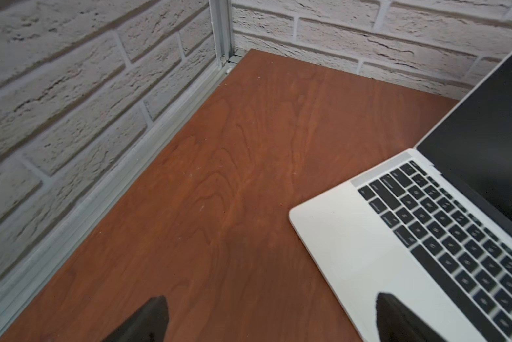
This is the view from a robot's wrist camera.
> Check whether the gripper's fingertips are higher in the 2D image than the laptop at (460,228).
No.
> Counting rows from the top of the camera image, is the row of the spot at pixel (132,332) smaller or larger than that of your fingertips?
The row number is larger for the spot at pixel (132,332).
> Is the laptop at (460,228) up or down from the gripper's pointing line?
You'd move down.
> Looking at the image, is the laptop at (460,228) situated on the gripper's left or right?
It's right for the laptop at (460,228).
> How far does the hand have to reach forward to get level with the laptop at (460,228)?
135 mm more.
